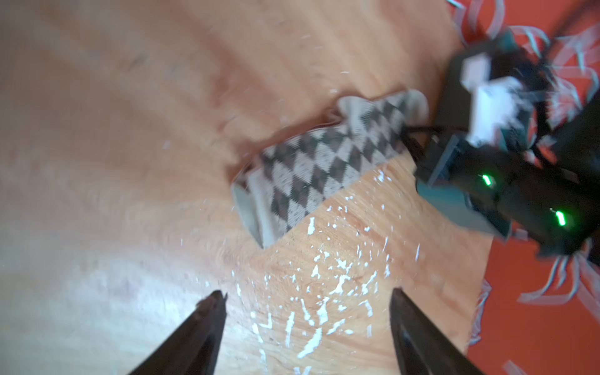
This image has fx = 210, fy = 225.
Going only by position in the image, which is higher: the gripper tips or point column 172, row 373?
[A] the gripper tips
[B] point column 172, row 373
A

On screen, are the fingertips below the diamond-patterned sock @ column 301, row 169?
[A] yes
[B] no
A

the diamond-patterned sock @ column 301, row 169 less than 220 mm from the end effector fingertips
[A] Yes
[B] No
A

